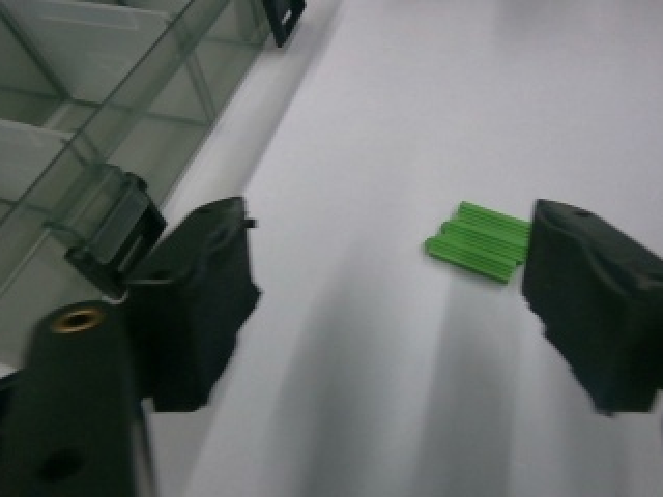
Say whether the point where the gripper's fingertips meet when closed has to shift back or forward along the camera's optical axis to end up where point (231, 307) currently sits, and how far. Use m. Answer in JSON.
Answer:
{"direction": "back", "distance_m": 0.030}

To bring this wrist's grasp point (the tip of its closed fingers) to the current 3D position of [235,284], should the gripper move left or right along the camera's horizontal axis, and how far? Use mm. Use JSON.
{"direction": "left", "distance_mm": 35}

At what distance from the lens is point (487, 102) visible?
162 mm

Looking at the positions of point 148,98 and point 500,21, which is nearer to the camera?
point 148,98

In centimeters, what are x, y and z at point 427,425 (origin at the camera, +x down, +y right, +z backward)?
(4.2, 2.3, -10.6)

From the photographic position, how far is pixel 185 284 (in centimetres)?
6.8

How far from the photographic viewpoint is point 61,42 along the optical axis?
154 millimetres

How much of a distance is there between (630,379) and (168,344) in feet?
0.23

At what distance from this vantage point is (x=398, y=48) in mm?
182

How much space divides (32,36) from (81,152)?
7.9 cm

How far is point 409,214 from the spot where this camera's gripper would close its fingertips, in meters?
0.03

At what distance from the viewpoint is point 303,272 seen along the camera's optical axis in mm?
131

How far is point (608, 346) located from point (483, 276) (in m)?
0.06

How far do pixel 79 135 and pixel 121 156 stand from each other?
0.047ft

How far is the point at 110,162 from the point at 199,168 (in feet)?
0.13

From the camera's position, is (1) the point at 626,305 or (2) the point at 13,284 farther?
(2) the point at 13,284

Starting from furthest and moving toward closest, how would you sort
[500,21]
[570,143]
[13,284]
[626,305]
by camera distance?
[500,21]
[570,143]
[13,284]
[626,305]

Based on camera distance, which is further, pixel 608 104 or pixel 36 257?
pixel 608 104

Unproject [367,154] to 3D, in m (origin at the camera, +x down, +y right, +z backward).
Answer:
(-0.032, 0.013, -0.153)

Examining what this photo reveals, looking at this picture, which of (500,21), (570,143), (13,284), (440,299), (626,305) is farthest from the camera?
(500,21)

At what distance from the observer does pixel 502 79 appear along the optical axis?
168 millimetres

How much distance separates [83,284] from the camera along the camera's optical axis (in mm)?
120

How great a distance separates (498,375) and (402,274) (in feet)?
0.12

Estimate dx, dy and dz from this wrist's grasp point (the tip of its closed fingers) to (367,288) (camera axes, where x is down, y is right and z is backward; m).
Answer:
(0.005, -0.007, -0.015)

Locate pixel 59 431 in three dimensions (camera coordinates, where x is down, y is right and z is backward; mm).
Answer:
(20, -29, -49)

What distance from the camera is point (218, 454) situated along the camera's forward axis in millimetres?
107

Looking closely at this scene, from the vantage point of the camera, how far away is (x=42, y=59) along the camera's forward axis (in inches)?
6.41
